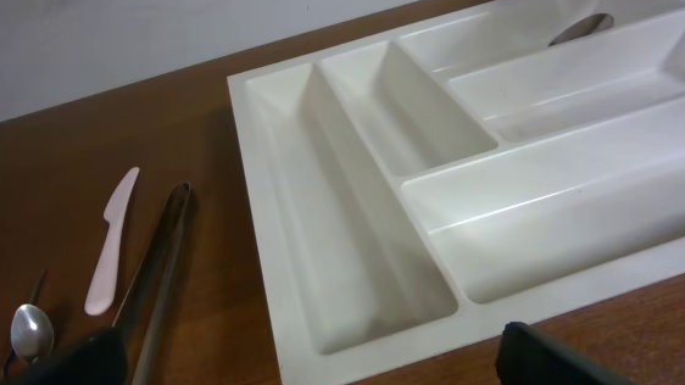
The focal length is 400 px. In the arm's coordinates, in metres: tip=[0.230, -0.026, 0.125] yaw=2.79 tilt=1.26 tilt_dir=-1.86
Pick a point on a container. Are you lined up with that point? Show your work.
Container: at (326, 289)
Going straight down, the gripper lands: below the picture
Offset right in the picture ≈ -0.016 m
Offset up in the picture ≈ 0.104 m
Picture right, in the arm's axes = (cos(yaw), sin(yaw)) = (cos(2.79), sin(2.79)) = (-0.939, 0.344)
Picture up, in the arm's axes = (-sin(yaw), cos(yaw)) = (-0.344, -0.939)
Move = offset right · picture right + offset up · picture up = -0.016 · (-0.939, 0.344) + 0.104 · (-0.344, -0.939) = (-0.021, -0.103) m
New position = tip + move = (0.230, -0.026) + (-0.021, -0.103) = (0.209, -0.129) m
Length of the move = √((-0.021)² + (-0.103)²) = 0.105 m
Lined up (within 0.02 m)? 0.105 ≥ 0.02, so no
